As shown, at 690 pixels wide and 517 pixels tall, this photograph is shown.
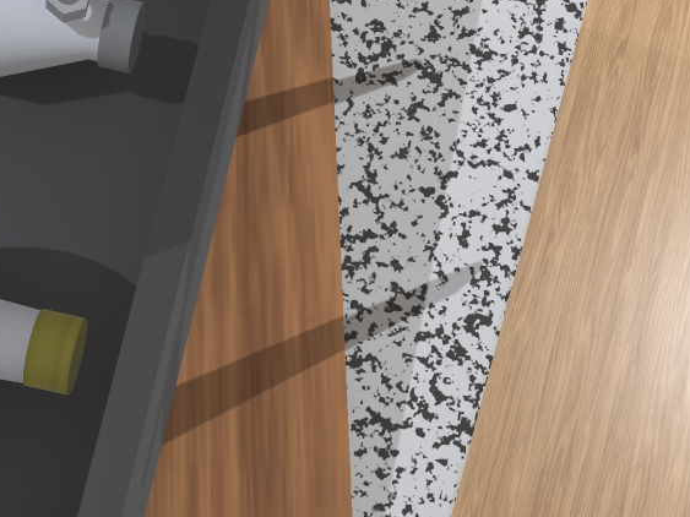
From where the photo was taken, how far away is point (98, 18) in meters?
0.596

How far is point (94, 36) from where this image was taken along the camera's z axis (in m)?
0.597

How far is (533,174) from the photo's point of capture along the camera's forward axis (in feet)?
2.119

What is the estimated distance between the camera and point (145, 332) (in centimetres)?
47.8

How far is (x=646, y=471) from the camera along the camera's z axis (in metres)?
1.580

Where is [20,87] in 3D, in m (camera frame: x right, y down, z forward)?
(-0.139, -0.073, 0.627)

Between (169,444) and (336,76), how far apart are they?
17.9 cm

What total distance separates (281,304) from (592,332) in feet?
3.466

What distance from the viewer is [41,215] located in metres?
0.610

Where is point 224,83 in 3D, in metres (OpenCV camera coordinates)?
(-0.042, -0.060, 0.510)

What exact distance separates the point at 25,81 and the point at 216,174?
0.125 meters

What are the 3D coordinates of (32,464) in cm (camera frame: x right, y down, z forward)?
(-12.3, 8.1, 57.7)

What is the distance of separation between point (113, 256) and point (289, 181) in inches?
3.23

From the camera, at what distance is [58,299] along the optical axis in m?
0.599

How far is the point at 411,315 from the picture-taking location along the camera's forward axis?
0.619 metres

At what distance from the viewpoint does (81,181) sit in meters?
0.617
